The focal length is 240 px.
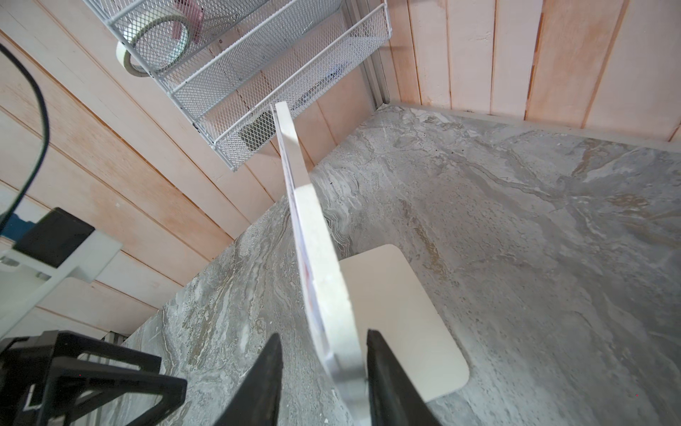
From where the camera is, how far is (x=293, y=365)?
27.4 cm

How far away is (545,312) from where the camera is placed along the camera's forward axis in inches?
8.05

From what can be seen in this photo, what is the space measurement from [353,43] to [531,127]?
0.919 ft

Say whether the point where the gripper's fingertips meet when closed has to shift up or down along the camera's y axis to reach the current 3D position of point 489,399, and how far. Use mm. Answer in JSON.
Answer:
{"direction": "down", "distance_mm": 90}

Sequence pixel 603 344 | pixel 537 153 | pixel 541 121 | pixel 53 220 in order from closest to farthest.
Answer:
1. pixel 53 220
2. pixel 603 344
3. pixel 537 153
4. pixel 541 121

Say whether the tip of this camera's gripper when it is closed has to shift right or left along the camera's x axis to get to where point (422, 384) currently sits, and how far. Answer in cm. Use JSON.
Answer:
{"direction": "right", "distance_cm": 8.5}

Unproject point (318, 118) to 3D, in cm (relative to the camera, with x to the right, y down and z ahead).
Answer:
(-1.7, -18.1, 50.4)

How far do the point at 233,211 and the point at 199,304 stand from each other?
6.67 inches

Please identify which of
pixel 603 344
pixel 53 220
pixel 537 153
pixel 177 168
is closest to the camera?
pixel 53 220

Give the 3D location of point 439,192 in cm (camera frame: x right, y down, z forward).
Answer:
(15.5, -2.3, 32.6)

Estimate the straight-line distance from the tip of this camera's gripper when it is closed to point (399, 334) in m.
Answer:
0.179

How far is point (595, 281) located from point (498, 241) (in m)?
0.073

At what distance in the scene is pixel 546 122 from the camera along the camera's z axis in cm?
31.6

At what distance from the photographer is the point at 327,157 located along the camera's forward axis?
50.6 centimetres

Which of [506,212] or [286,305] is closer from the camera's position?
[506,212]

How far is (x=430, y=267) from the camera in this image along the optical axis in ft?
0.890

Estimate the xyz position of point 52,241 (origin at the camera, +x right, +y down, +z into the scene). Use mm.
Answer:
(-176, 19, 152)

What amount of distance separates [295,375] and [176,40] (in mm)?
395

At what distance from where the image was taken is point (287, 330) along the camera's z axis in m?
0.305

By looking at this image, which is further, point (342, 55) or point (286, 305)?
point (342, 55)

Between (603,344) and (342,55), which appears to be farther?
(342,55)

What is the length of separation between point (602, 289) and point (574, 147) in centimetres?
16.5

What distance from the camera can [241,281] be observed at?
399mm

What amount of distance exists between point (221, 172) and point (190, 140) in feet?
0.232

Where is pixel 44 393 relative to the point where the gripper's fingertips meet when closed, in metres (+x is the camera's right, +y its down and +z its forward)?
(-0.136, 0.032, 0.019)

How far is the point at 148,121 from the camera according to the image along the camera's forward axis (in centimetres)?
36.7

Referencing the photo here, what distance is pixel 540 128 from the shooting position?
31.5 cm
